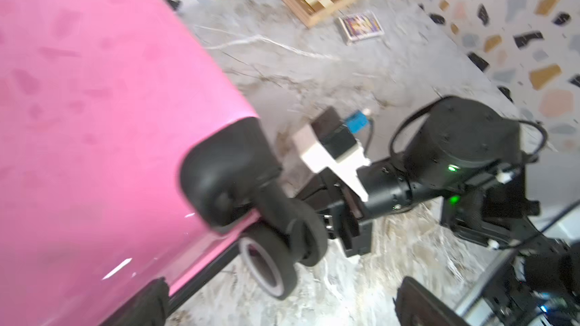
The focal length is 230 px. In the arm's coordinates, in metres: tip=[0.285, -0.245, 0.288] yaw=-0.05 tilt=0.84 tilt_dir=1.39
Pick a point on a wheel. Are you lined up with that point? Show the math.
Wheel: pixel (265, 255)
Spot straight below the gripper: (258, 260)
Error right in the picture: about -0.003 m
Error up in the picture: about 0.010 m
Picture right, in the arm's axes = (cos(yaw), sin(yaw)) = (cos(-0.05), sin(-0.05)) = (0.999, -0.050)
Picture up, in the arm's axes = (-sin(yaw), cos(yaw)) = (0.050, 0.999)
Move = error right * picture right + error up * picture up = -0.003 * (0.999, -0.050) + 0.010 * (0.050, 0.999) = (-0.002, 0.010) m
New position = tip + move = (0.285, -0.245) + (-0.002, 0.010) = (0.283, -0.235) m
Distance to move = sqrt((-0.002)^2 + 0.010^2) = 0.010 m
Lined up (within 0.02 m)? 0.010 < 0.02, so yes
